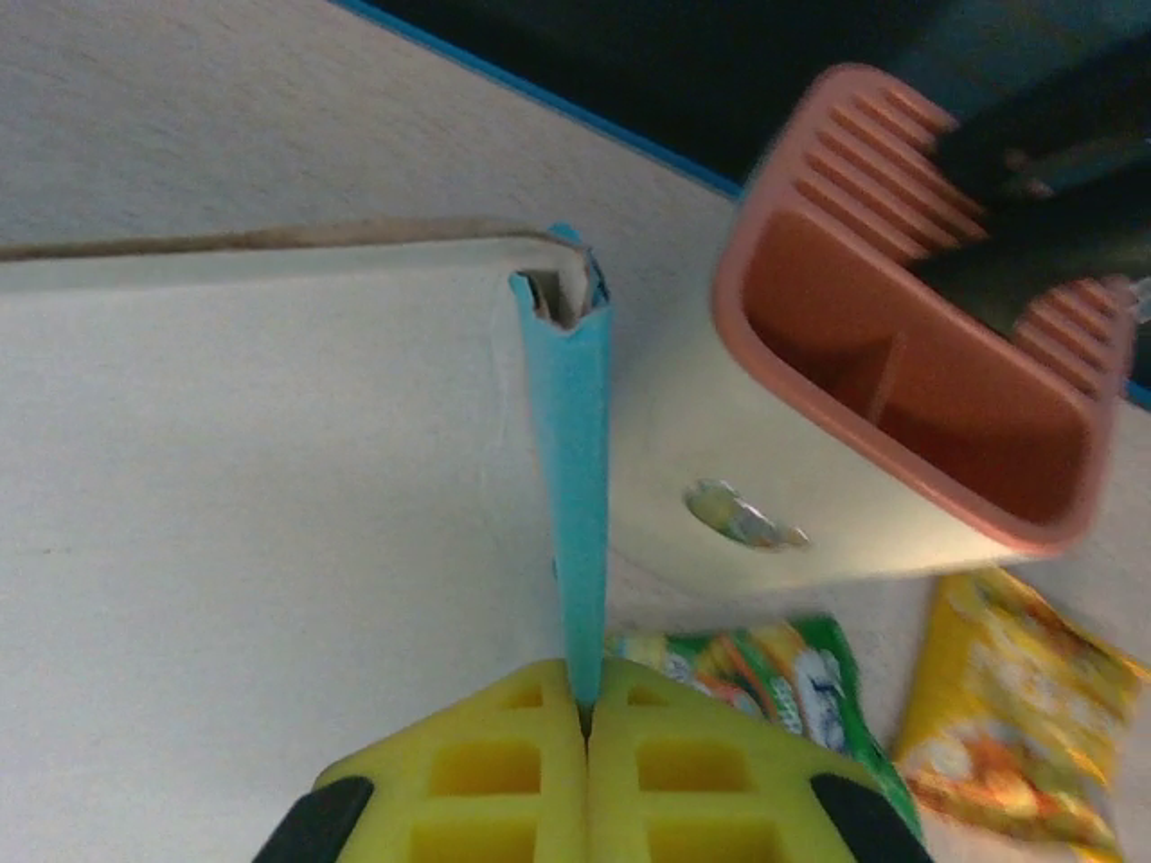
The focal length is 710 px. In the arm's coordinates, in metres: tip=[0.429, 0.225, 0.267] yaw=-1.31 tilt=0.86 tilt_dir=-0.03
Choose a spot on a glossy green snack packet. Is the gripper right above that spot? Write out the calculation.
Glossy green snack packet: at (788, 673)
Where the gripper would land: (415, 700)
Offset right in the picture ≈ 0.179 m
Offset up in the picture ≈ 0.010 m
Picture right, in the arm's axes = (cos(yaw), sin(yaw)) = (cos(-1.31), sin(-1.31)) = (0.258, -0.966)
Picture up, in the arm's axes = (-sin(yaw), cos(yaw)) = (0.966, 0.258)
Move = offset right · picture right + offset up · picture up = 0.179 · (0.258, -0.966) + 0.010 · (0.966, 0.258) = (0.056, -0.170) m
Target = tip + move = (0.429, 0.225) + (0.056, -0.170) = (0.485, 0.055) m
Length of the move = √(0.056² + (-0.170)²) = 0.179 m
Lined up (within 0.02 m)? 0.179 ≥ 0.02, so no
